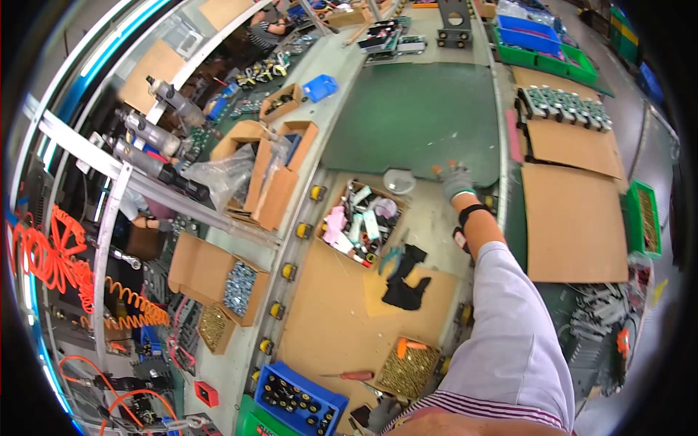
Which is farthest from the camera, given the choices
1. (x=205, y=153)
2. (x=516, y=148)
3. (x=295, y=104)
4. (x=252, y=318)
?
(x=205, y=153)

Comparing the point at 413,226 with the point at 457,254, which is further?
the point at 413,226

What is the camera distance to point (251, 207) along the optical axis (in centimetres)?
58.3

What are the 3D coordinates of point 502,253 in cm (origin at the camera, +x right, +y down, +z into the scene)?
(23.2, 5.8, 27.2)

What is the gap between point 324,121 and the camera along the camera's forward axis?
873 mm

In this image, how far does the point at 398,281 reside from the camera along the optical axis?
23.37 inches

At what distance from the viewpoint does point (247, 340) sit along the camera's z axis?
2.096 ft

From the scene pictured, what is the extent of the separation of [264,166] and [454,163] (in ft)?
1.732

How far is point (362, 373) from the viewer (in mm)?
521

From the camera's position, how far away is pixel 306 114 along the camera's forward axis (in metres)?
0.926

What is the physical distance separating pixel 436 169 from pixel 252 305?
2.354ft

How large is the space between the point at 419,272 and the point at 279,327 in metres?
0.505

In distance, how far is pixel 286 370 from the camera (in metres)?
0.590

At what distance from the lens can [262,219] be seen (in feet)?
2.074

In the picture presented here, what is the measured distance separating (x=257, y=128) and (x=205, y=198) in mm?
582

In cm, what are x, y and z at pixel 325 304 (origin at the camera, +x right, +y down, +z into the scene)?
(-6.6, 28.0, 65.6)

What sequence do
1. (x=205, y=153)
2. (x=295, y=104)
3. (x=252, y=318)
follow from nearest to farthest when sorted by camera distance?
(x=252, y=318)
(x=295, y=104)
(x=205, y=153)

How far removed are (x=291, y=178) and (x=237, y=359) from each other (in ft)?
2.351

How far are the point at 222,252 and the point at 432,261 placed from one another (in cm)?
71.4

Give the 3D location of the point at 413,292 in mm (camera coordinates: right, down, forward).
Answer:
(180, 213, 566)

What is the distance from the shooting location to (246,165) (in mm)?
567

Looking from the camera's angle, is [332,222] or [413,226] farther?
[332,222]

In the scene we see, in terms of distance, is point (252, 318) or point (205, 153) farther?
point (205, 153)
